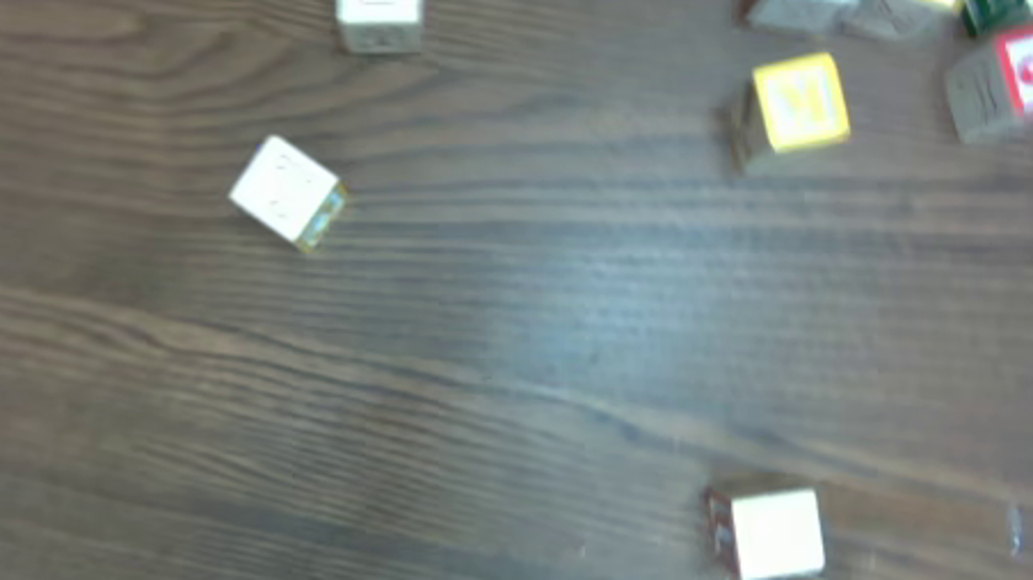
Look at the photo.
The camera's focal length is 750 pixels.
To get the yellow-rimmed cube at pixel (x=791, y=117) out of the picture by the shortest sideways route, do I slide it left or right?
right
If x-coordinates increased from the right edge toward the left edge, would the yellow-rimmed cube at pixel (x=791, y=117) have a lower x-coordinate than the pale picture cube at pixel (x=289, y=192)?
yes
